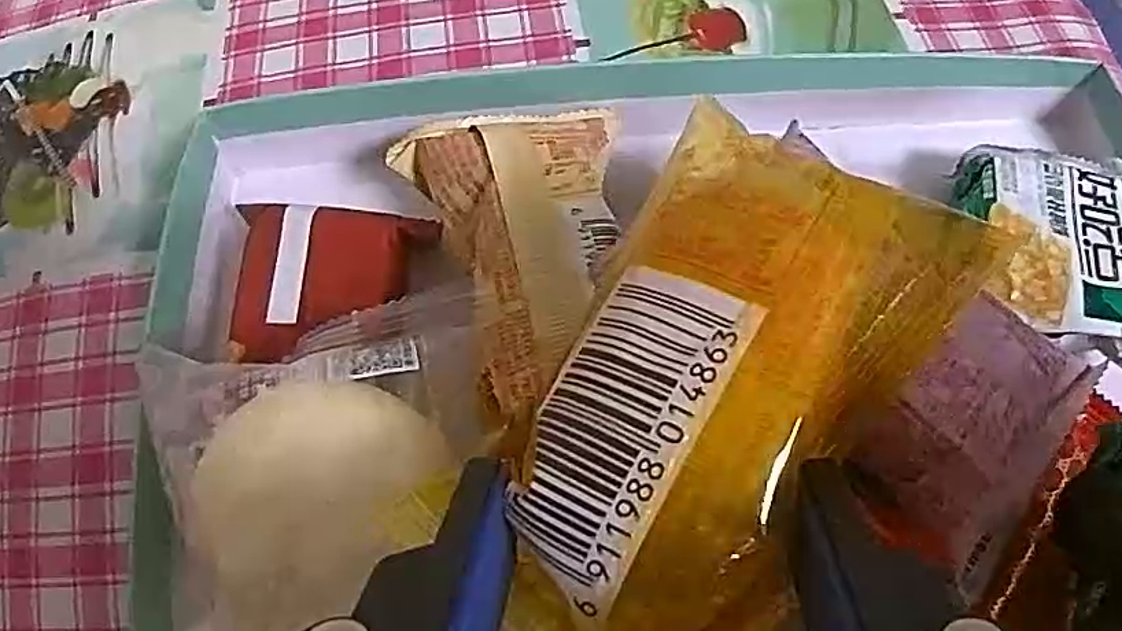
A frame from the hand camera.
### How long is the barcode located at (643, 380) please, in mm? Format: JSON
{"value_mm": 44}

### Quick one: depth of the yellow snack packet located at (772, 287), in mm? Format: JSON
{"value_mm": 117}

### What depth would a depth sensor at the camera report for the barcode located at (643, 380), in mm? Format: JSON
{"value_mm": 110}

